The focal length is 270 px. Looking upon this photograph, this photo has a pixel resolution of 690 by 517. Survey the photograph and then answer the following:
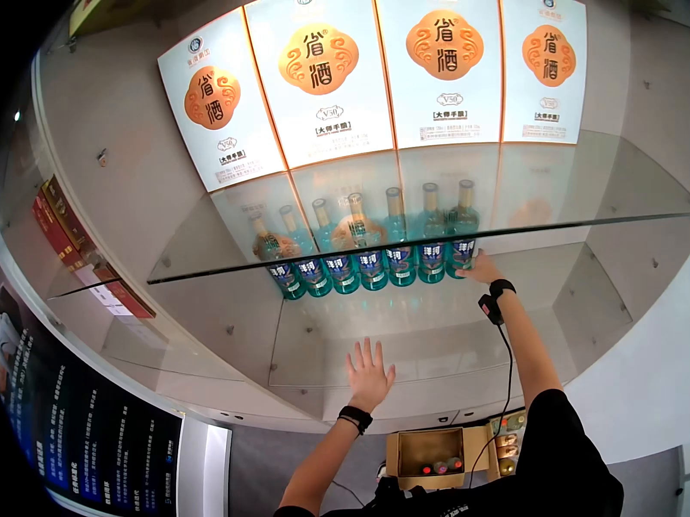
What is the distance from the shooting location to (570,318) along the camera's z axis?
0.729m

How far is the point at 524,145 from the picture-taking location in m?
0.344

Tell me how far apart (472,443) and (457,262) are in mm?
945

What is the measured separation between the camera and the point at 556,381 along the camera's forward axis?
24.8 cm

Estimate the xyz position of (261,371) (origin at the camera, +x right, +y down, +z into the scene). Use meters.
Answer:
(-0.203, 0.260, 0.561)

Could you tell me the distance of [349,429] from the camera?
393mm

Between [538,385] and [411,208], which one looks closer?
[538,385]

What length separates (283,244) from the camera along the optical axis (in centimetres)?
52.2

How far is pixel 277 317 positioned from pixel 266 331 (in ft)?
0.234

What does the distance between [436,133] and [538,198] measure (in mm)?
243

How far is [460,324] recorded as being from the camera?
810 mm

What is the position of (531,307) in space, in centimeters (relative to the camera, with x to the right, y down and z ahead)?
(76.4, 20.3, 88.8)

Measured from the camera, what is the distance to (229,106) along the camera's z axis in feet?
1.077

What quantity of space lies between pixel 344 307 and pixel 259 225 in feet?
1.204

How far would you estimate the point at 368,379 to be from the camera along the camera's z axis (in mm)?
501

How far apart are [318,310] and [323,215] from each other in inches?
14.41

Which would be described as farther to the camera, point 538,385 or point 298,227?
point 298,227

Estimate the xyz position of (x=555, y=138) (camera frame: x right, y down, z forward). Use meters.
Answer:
(0.357, -0.217, 0.318)

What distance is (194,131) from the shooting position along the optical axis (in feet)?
1.183

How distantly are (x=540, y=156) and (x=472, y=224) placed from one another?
0.223 metres
